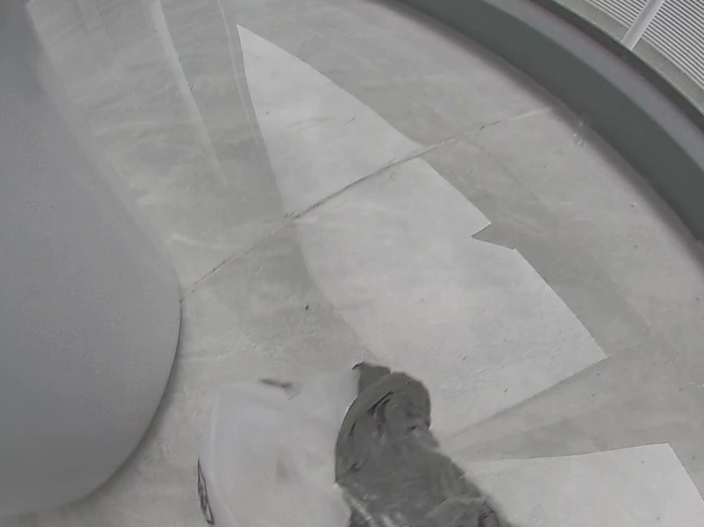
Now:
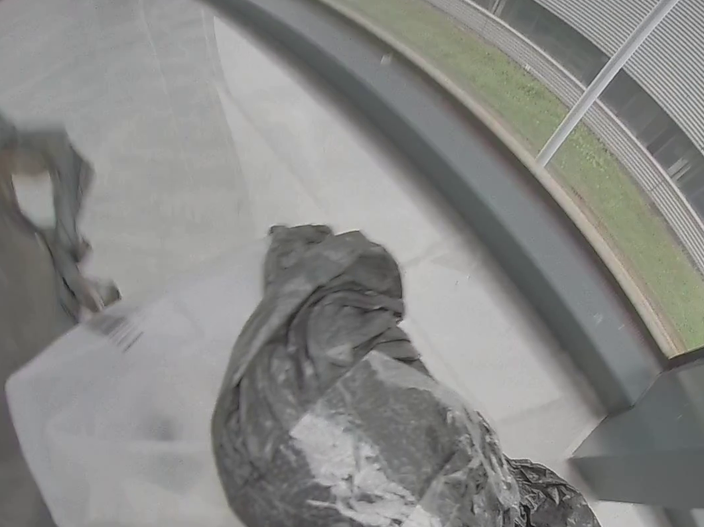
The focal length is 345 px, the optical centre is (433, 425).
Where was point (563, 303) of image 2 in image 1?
[696, 173]
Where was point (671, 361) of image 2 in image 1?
out of view
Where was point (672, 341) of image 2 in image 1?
out of view
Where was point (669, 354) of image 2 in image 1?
out of view
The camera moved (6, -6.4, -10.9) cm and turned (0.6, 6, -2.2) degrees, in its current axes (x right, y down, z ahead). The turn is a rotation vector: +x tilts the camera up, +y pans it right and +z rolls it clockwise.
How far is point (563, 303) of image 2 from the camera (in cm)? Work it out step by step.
Match in image 1: (696, 173)
Lens distortion: too large to triangulate
Depth ~ 31.8 cm
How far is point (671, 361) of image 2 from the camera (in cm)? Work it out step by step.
Match in image 1: out of view, so can't triangulate
Depth ~ 32.7 cm
